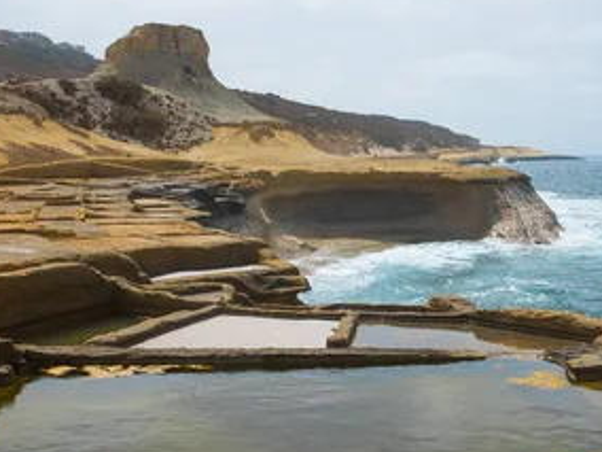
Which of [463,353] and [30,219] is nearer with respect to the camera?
[463,353]

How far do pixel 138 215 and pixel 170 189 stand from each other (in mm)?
8813

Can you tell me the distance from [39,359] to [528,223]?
31.8 metres

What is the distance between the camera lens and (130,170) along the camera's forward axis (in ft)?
141

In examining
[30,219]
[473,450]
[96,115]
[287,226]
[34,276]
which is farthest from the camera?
[96,115]

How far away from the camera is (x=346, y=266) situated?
106 ft

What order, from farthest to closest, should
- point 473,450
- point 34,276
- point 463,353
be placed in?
point 34,276 > point 463,353 > point 473,450

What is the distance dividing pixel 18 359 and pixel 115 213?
13.4 m

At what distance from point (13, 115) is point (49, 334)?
4019 centimetres

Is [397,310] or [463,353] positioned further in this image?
[397,310]

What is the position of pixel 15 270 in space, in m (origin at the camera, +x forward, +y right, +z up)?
(14.44, -4.49, -0.72)

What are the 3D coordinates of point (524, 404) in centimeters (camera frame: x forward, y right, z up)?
(981, 253, -201)

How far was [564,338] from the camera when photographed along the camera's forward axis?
43.8ft

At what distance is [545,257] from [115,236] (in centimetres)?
2076

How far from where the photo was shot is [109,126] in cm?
6894

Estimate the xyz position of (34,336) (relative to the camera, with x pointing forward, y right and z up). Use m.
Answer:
(14.30, -4.17, -1.75)

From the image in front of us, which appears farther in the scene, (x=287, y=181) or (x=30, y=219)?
(x=287, y=181)

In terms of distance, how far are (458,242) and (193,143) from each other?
118 feet

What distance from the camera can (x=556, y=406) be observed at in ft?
31.9

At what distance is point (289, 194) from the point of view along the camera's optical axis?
41697 millimetres

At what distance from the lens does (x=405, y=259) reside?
3392 centimetres

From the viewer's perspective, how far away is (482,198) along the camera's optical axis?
41.5m

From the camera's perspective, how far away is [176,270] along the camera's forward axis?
62.4ft
